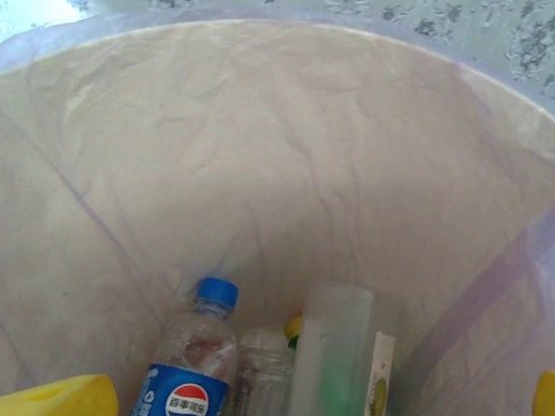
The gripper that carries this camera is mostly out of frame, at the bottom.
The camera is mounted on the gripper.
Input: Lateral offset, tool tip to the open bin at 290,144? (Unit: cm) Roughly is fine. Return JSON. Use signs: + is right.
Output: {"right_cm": -2}
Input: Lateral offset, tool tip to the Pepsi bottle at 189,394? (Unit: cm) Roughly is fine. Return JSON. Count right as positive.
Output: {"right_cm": -8}
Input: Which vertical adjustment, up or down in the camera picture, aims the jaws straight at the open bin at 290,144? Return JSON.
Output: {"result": "up"}
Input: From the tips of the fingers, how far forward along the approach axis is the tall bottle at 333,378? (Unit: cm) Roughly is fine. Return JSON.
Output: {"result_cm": 14}
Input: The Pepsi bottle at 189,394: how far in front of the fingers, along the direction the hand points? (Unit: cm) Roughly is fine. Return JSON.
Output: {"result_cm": 12}
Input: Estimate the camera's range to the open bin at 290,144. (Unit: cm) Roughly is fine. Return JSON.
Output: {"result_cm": 25}
